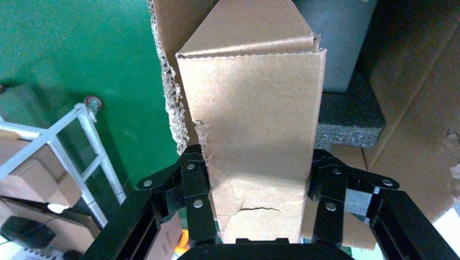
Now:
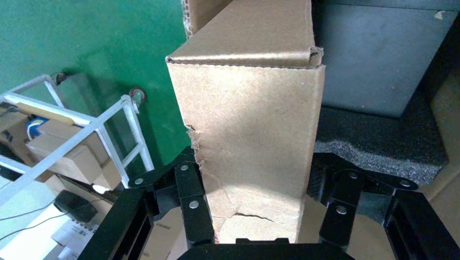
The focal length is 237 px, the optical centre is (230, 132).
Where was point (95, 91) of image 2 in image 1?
[44, 102]
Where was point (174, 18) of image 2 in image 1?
[128, 22]
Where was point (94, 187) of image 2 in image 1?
[49, 206]
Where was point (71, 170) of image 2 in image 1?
[20, 190]
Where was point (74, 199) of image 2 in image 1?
[25, 223]
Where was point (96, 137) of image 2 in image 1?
[48, 150]
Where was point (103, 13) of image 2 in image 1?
[47, 17]
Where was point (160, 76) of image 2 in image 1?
[118, 82]
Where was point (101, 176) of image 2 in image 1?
[57, 193]
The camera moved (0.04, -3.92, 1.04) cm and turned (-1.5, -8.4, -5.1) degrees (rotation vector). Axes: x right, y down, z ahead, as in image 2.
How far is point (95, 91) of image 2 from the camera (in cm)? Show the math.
Match in image 1: (44, 102)
Lens distortion: small
Corrected for the turn = (44, 102) rotated by (1.5, 8.4, 5.1) degrees = (97, 85)
Shift in y = 85 - 91 = -6 px, too small to triangulate
Depth by eye ~ 166.2 cm
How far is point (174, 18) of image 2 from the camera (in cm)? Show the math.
Match in image 1: (128, 22)
Lens distortion: small
Corrected for the turn = (128, 22) rotated by (1.5, 8.4, 5.1) degrees = (176, 13)
Shift in y = 13 - 18 = -5 px, too small to triangulate
Depth by eye ~ 110.3 cm
